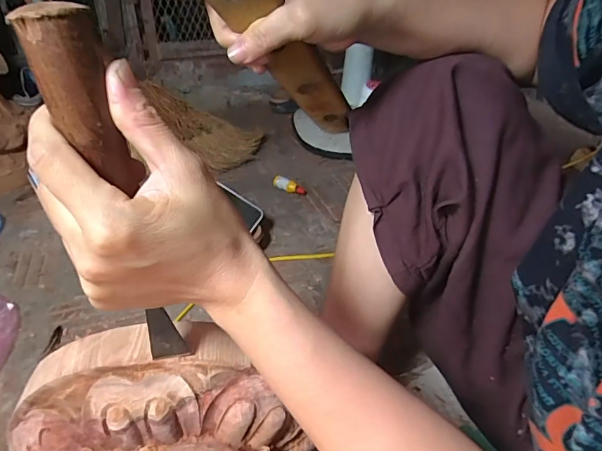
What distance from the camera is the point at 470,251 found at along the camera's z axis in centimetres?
35.5

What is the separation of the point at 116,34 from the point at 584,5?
95.6 centimetres

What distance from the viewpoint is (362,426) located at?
20.9 cm

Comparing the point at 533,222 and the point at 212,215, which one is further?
the point at 533,222

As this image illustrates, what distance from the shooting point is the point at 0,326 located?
57.5cm

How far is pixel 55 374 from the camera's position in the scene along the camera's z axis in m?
0.268

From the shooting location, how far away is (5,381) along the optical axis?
516mm

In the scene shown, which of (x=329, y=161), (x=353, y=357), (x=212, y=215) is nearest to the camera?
(x=212, y=215)

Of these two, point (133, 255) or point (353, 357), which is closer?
point (133, 255)

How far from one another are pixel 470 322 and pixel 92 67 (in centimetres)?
37.0

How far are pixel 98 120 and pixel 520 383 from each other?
41.1cm

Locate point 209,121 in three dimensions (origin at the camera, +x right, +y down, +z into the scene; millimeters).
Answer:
(-219, -251, 981)

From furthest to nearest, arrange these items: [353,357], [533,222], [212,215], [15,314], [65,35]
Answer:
[15,314]
[533,222]
[353,357]
[212,215]
[65,35]

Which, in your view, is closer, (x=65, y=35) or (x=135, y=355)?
(x=65, y=35)

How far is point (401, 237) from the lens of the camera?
36.2cm

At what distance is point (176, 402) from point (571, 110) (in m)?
0.351

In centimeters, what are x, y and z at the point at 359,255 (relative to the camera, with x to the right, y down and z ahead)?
(5.5, 2.8, 38.7)

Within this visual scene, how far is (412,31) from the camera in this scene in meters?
0.311

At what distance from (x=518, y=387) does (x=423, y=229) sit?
183 mm

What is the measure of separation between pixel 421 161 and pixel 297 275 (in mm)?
384

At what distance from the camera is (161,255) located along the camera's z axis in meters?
0.180

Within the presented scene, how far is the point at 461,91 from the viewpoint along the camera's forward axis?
328mm

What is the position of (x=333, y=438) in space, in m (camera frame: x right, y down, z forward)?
(0.017, 0.109, 0.212)
